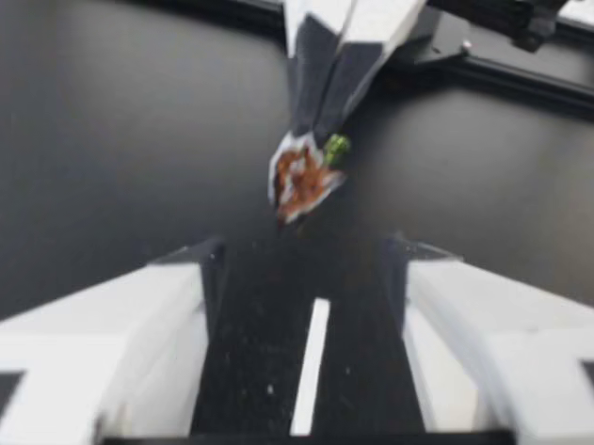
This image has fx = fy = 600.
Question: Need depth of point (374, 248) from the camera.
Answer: The depth is 43 centimetres.

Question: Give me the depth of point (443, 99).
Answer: Depth: 58 centimetres.

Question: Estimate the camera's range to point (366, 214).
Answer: It's 45 centimetres away.

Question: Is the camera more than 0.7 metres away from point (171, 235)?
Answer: No

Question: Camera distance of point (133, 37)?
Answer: Estimated at 56 centimetres.

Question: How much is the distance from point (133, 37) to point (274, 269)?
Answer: Straight line: 30 centimetres.

